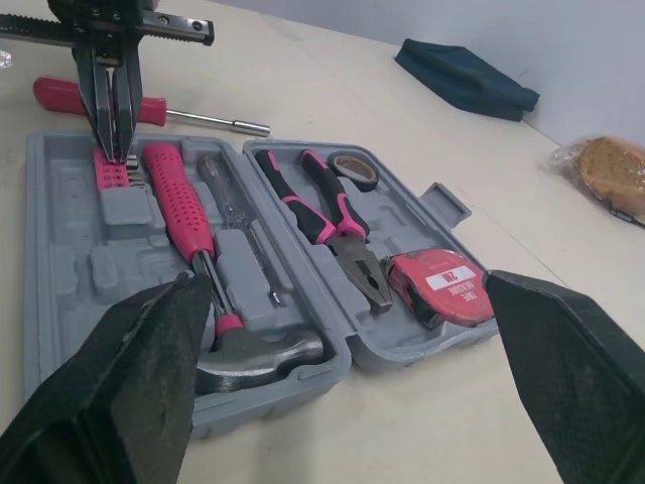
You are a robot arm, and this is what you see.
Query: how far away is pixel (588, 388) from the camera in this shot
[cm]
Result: 6.4 cm from the camera.
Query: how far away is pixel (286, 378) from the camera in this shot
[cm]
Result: 16.9 cm from the camera.
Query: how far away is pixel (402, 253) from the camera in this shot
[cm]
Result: 26.0 cm from the camera.
